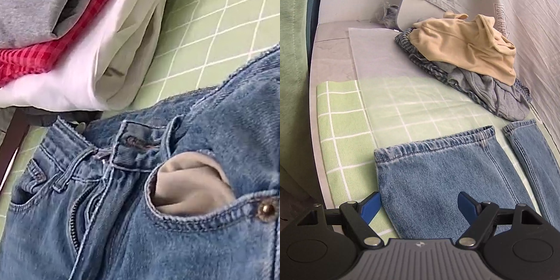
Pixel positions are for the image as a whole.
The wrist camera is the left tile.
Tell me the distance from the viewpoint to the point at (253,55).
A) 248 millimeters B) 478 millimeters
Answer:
A)
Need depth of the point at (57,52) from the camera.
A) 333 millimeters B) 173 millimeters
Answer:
A)
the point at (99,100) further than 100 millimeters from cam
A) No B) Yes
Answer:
B)
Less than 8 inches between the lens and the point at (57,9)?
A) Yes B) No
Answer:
B)
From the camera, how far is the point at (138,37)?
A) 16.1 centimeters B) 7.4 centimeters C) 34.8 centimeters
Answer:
C)
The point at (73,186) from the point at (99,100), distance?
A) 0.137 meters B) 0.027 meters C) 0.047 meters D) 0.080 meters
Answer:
D)
